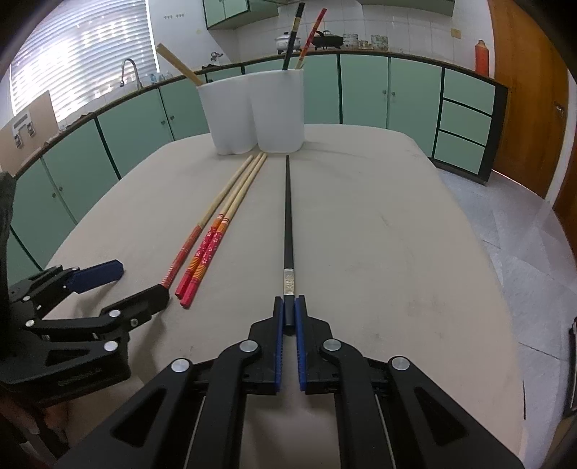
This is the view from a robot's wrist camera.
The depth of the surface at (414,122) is 1.17 meters.
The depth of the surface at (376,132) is 0.35 meters.
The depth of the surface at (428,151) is 1.25 meters.
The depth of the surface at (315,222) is 0.18 meters.
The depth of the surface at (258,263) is 0.16 meters.
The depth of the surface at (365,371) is 0.06 meters.
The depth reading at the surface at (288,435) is 0.08 meters.
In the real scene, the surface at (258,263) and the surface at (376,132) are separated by 0.34 meters, point to point.
